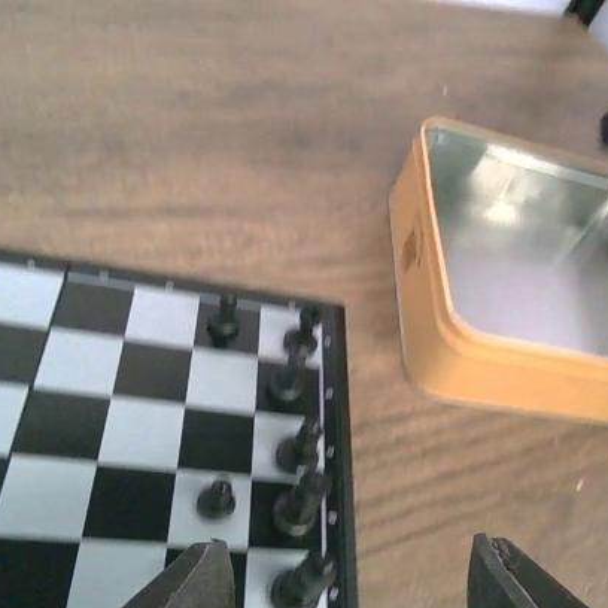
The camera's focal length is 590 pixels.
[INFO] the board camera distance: 25 cm
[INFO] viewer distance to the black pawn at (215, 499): 23 cm
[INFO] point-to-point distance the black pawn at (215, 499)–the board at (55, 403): 8 cm
